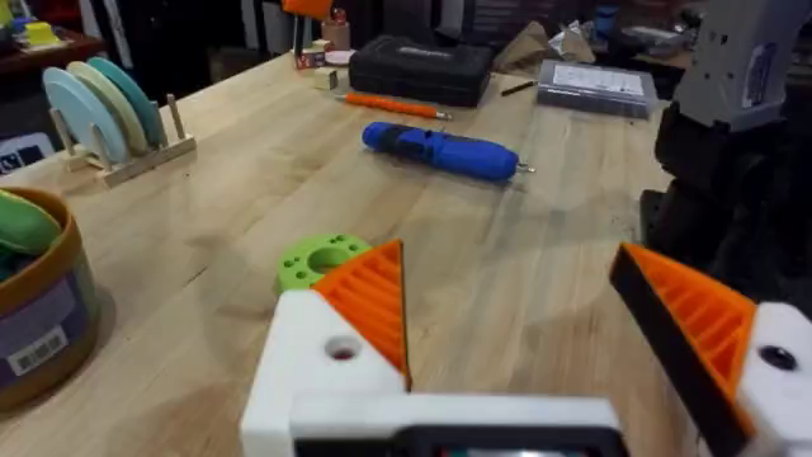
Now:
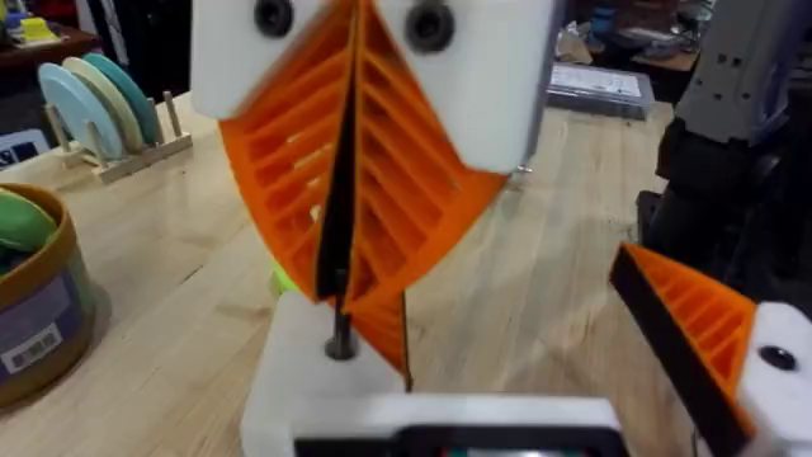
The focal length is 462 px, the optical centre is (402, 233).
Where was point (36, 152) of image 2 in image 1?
[41, 156]
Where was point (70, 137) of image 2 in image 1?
[74, 141]
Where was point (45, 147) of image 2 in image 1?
[50, 151]
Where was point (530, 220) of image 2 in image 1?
[533, 220]
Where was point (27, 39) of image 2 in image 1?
[31, 44]
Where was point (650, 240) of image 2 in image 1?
[653, 240]
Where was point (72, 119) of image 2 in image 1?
[77, 123]
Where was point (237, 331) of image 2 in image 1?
[241, 333]
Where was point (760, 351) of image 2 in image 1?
[760, 351]
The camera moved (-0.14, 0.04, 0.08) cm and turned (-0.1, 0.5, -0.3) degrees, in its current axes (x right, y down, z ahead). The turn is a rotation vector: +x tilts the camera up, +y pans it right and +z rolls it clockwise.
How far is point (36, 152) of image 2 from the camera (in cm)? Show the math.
In image 1: (41, 156)
Lens distortion: small
With the camera's turn undone = (41, 156) rotated by (0.1, -0.5, 0.3) degrees = (35, 153)
Parallax in x = 35 - 36 = -1 px, too small to triangulate
Estimated depth ≈ 130.0 cm
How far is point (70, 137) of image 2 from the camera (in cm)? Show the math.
In image 1: (74, 141)
Lens distortion: small
With the camera's turn undone = (74, 141) rotated by (0.1, -0.5, 0.3) degrees = (68, 138)
Parallax in x = 68 - 70 = -2 px, too small to triangulate
Estimated depth ≈ 56.9 cm
